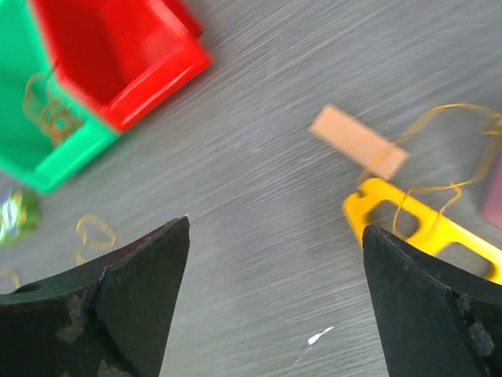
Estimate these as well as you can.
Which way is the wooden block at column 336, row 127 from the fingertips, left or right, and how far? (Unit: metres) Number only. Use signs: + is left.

-0.05

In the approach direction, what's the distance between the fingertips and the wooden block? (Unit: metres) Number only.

0.13

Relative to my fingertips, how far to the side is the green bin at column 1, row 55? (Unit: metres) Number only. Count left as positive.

+0.32

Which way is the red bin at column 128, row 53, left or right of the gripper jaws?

left

